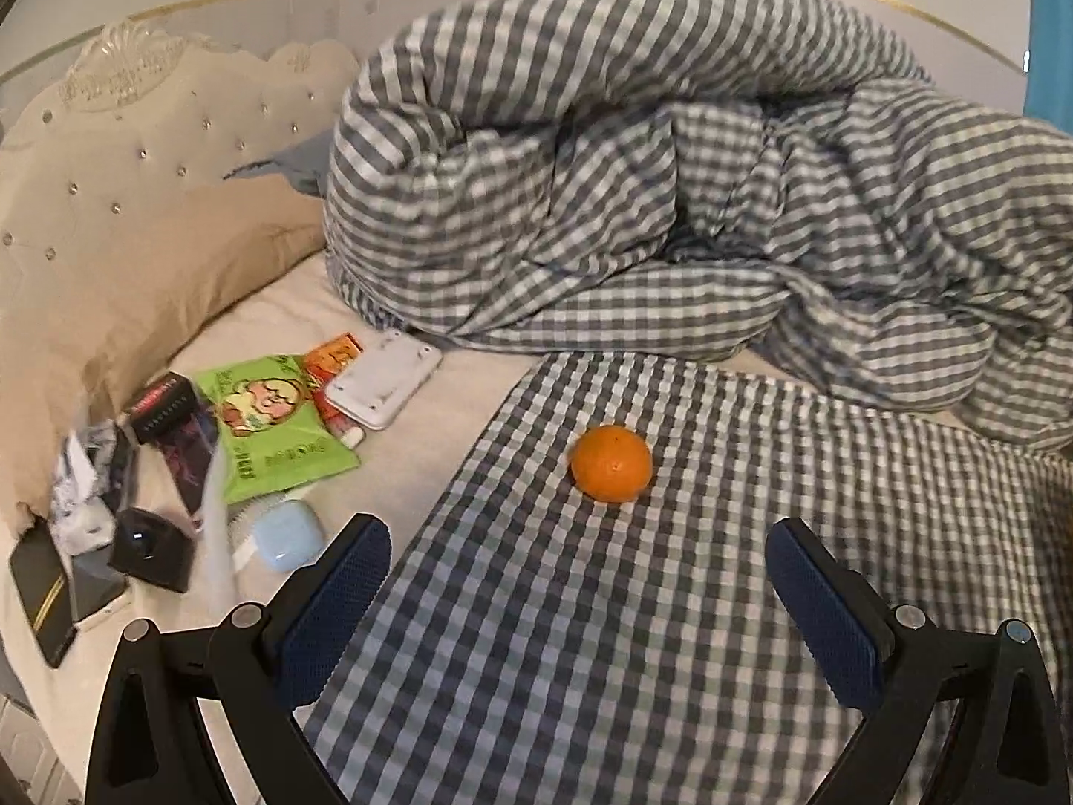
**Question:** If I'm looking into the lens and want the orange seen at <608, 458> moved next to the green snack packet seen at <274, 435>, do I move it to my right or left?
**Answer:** right

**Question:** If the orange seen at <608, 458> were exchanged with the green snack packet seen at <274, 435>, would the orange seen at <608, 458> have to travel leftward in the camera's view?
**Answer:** yes

